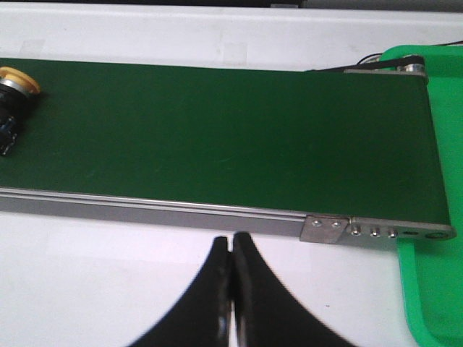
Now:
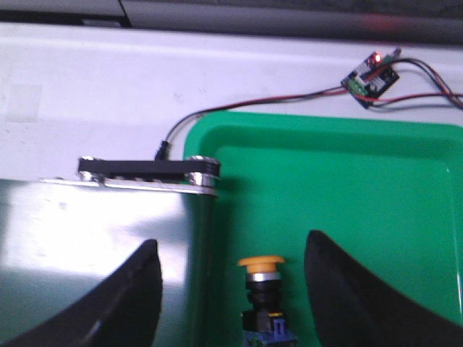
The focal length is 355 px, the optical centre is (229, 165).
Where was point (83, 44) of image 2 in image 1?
[274, 17]
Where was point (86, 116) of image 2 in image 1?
[284, 61]
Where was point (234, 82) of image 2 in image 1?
[396, 38]
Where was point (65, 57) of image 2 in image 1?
[261, 26]
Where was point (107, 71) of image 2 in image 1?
[294, 33]
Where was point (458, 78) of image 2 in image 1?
out of view
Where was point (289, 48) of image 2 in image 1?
[434, 16]
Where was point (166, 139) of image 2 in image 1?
hidden
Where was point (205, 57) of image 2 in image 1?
[369, 23]
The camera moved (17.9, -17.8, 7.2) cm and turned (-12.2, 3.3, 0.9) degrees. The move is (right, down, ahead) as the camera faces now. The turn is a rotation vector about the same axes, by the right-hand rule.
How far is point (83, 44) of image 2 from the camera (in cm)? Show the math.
In image 1: (274, 17)
Lens distortion: small
With the camera's turn undone = (274, 17) rotated by (12.2, -3.3, -0.9) degrees = (254, -81)
Shift in x = 254 - 83 = 171 px
Pixels from centre = 254 - 229 = 25 px
Depth = (focal length * move right - pixels from centre * move ahead) / shift = (355 * 17.9 - 25 * 7.2) / 171 = (6354.5 - 180) / 171 = 6174.5 / 171 = 36.1 cm
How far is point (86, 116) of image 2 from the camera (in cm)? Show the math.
In image 1: (284, 61)
Lens distortion: small
With the camera's turn undone = (284, 61) rotated by (12.2, -3.3, -0.9) degrees = (265, -28)
Shift in x = 265 - 86 = 179 px
Pixels from centre = 265 - 229 = 36 px
Depth = (focal length * move right - pixels from centre * move ahead) / shift = (355 * 17.9 - 36 * 7.2) / 179 = (6354.5 - 259.2) / 179 = 6095.3 / 179 = 34.1 cm
